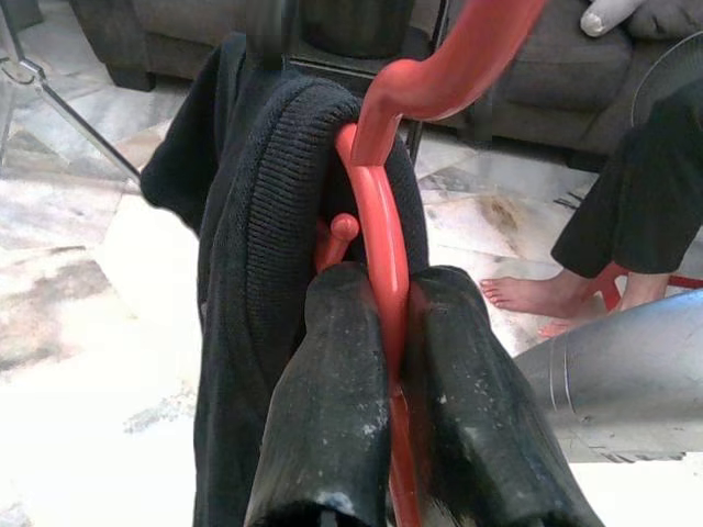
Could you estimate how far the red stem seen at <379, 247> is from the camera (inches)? Looks like 3.3 in.
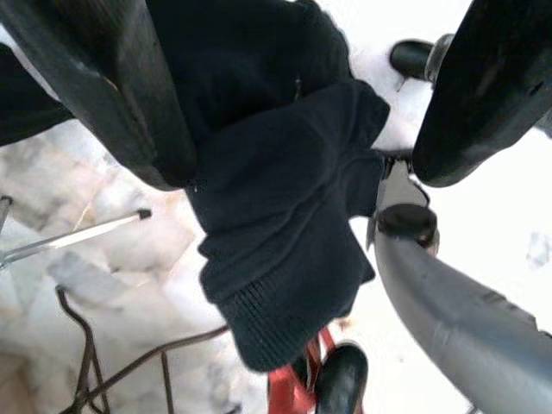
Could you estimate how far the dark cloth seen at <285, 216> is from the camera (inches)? Looks like 4.0 in.
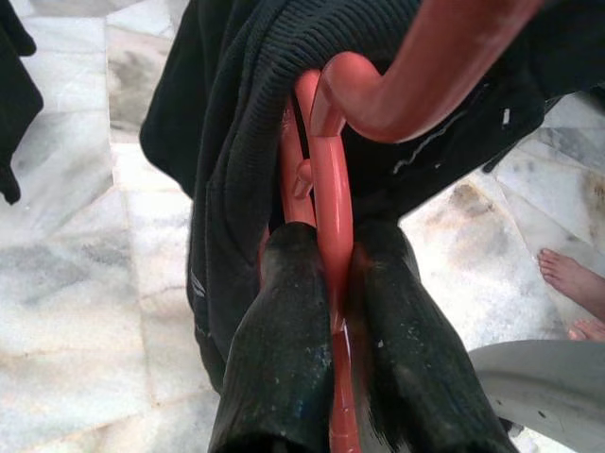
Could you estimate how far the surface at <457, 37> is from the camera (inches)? Looks like 2.5 in.
